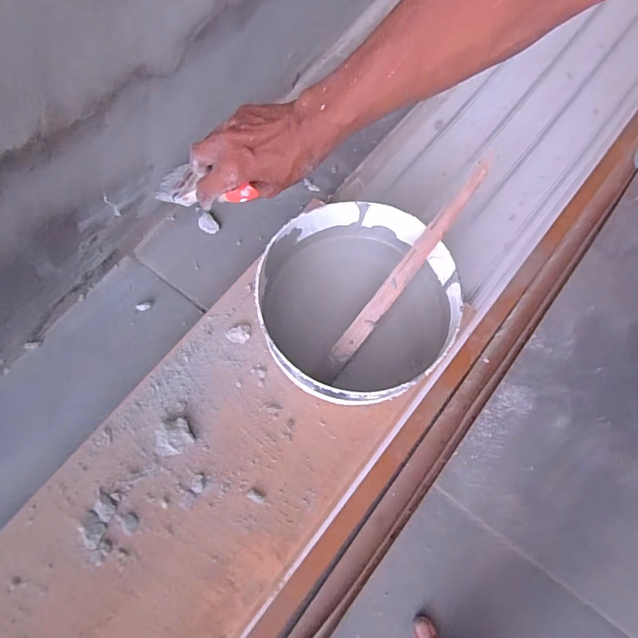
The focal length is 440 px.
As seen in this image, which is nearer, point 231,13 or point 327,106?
point 327,106

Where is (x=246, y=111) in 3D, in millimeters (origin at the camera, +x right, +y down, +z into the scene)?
(-63, -181, 385)

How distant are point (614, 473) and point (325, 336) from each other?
32.4cm

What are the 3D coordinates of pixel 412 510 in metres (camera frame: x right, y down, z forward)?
(0.091, 0.187, 0.429)

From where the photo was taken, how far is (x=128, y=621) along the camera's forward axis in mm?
366

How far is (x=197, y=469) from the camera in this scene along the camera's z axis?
0.404 metres

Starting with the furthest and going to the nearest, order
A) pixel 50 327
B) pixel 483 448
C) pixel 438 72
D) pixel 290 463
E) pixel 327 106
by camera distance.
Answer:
pixel 50 327 → pixel 483 448 → pixel 290 463 → pixel 327 106 → pixel 438 72

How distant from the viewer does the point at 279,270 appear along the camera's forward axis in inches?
17.93

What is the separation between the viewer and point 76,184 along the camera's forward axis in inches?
16.85

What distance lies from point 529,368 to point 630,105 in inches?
14.06

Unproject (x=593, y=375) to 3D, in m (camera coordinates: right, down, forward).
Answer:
(0.299, 0.062, 0.479)

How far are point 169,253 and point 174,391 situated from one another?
18.4 cm

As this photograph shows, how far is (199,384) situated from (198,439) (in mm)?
51

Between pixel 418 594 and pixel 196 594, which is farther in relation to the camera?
pixel 418 594

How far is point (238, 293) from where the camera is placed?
0.460 meters

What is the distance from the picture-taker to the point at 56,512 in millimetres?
392

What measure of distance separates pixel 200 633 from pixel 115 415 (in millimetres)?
203

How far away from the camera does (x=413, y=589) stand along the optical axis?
16.55 inches

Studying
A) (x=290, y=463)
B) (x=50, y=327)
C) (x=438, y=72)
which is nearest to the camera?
(x=438, y=72)

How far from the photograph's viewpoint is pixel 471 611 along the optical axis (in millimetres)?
421

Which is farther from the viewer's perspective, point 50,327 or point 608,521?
point 50,327

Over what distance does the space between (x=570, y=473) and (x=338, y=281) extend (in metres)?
0.305

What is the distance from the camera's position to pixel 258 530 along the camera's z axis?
386 mm
